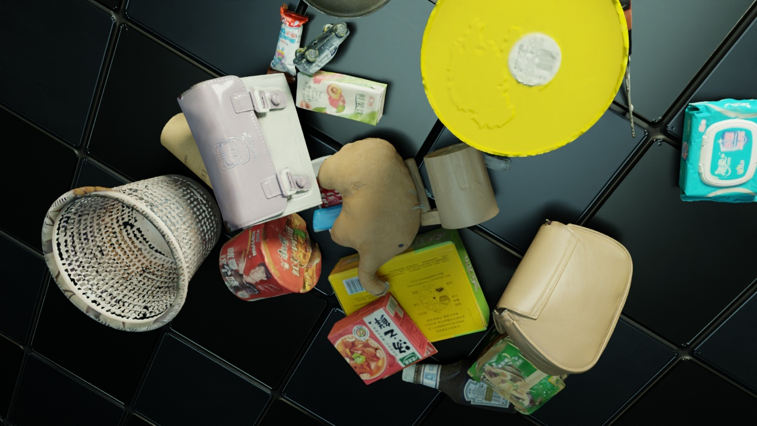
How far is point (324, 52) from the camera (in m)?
0.721
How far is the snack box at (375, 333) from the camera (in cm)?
83.0
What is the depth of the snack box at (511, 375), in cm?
82.9
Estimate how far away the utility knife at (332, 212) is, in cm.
82.6
